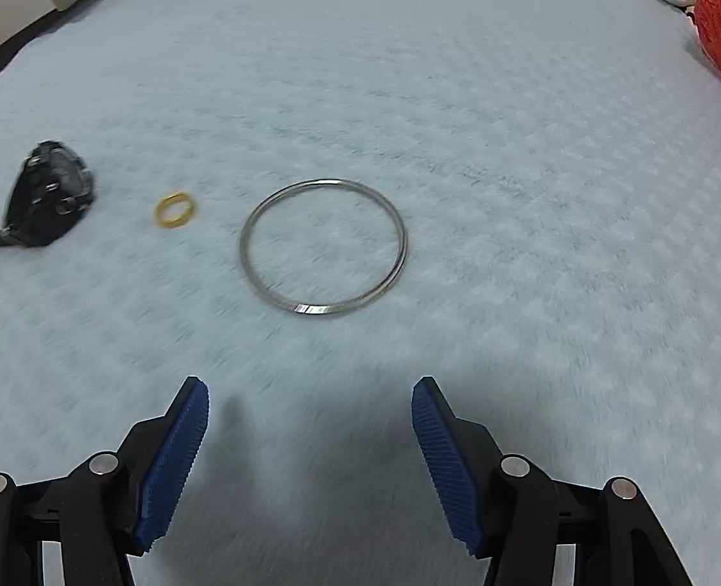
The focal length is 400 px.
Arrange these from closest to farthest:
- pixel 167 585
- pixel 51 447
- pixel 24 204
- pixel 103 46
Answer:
pixel 167 585
pixel 51 447
pixel 24 204
pixel 103 46

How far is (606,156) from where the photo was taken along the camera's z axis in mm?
187

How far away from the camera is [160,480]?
2.74 inches

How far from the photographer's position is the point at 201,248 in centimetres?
16.8

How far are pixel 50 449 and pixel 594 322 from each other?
9.04 inches

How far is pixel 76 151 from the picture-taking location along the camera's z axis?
23.3 cm

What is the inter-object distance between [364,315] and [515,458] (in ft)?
0.265

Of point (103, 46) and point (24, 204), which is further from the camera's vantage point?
point (103, 46)

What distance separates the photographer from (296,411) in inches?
5.07

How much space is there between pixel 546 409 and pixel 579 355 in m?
0.025

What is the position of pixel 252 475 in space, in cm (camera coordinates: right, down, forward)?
(-3.4, 6.1, 11.7)

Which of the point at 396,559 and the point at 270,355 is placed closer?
the point at 396,559

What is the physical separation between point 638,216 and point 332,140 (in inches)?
6.58

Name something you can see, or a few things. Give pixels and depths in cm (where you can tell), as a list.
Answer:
- watch (47, 197): 16.7 cm
- silver bangle (324, 246)
- gold ring (176, 209)

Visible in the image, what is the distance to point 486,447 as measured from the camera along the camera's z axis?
8.5 centimetres

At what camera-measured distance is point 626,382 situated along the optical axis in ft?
0.405

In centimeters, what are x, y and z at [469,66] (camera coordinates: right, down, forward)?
(8.2, -15.8, 24.0)

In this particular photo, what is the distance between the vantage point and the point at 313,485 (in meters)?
0.116
